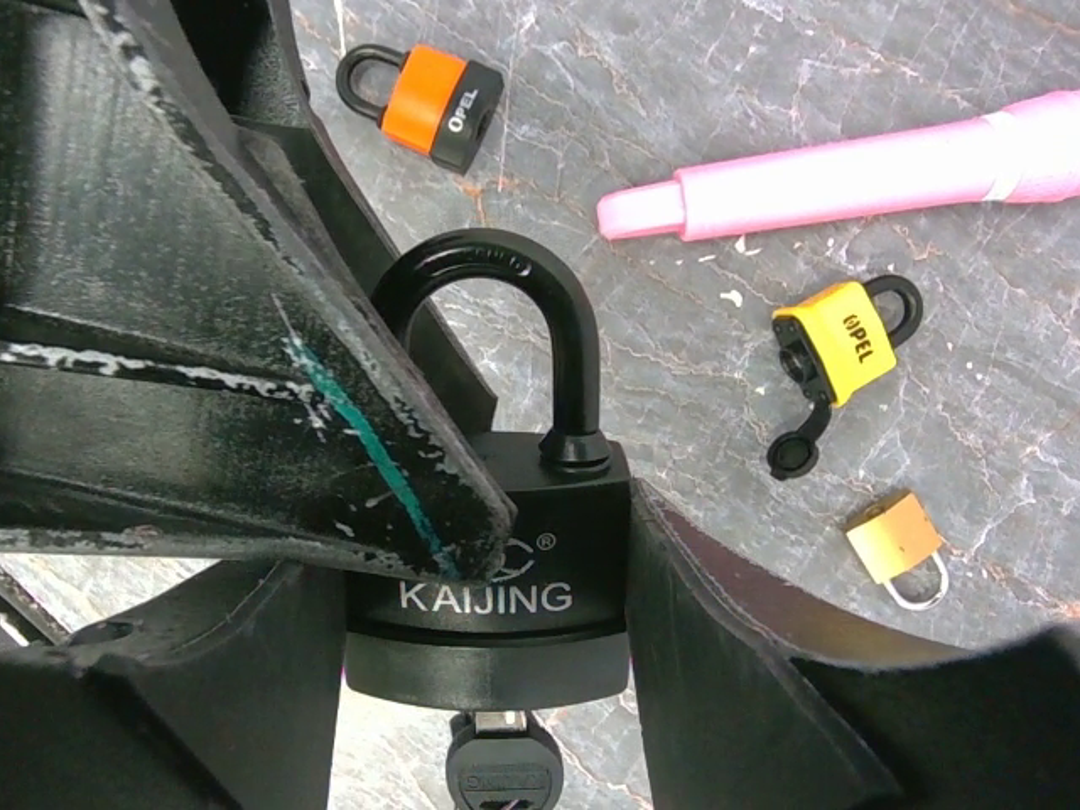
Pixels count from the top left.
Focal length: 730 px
**Looking at this photo, which side of the padlock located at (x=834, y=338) holds the orange-and-black lock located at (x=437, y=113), left or right? Answer in JSON.**
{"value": "left"}

**Sweeping a ruler's edge top-to-bottom across the picture, which object does it meet first, the orange-and-black lock or the padlock? Answer in JSON.**
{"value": "the orange-and-black lock"}

**Loading items starting from the right side of the image, is the padlock loaded before or after the orange-and-black lock? Answer in JSON.**
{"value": "before"}

**With a gradient filter shading the lower part of the frame, which of the padlock or the orange-and-black lock receives heavier shading? Answer in JSON.**
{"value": "the padlock"}

